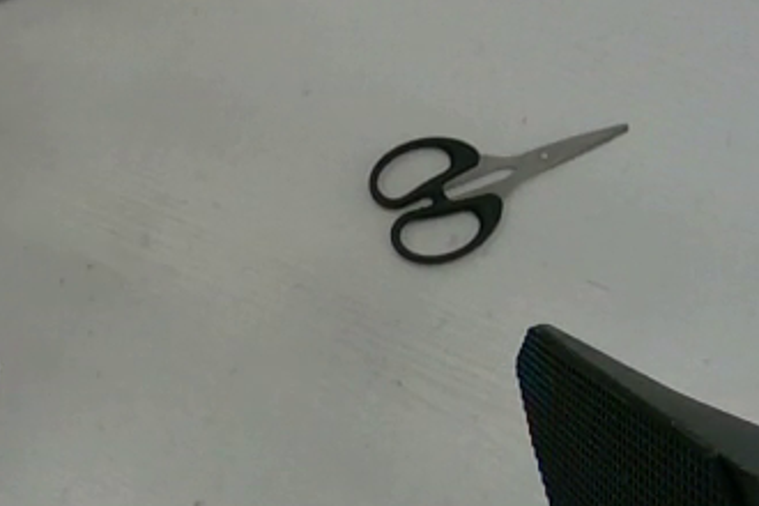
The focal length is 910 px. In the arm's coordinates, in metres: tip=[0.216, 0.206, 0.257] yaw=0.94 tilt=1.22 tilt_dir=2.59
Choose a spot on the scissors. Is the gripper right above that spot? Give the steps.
Scissors: at (470, 169)
Where the gripper would land: (386, 456)
Offset right in the image ≈ 0.043 m
Offset up in the image ≈ 0.126 m
Image right, in the arm's axes = (cos(yaw), sin(yaw)) = (cos(0.94), sin(0.94)) = (0.590, 0.808)
Image up, in the arm's axes = (-sin(yaw), cos(yaw)) = (-0.808, 0.590)
Move = offset right × image right + offset up × image up = 0.043 × (0.590, 0.808) + 0.126 × (-0.808, 0.590) = (-0.076, 0.109) m
Target = tip + move = (0.216, 0.206) + (-0.076, 0.109) = (0.140, 0.315) m
Length of the move = √((-0.076)² + 0.109²) = 0.133 m
Lined up (within 0.02 m)? 0.133 ≥ 0.02, so no
